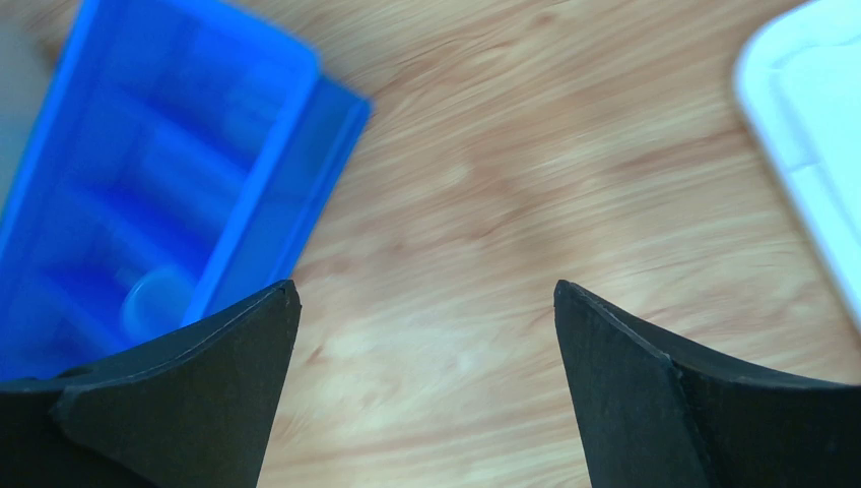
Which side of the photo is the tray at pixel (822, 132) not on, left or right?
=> left
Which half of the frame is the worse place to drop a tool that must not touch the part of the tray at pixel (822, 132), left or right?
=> right
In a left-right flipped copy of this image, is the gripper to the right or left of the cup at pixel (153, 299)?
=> left
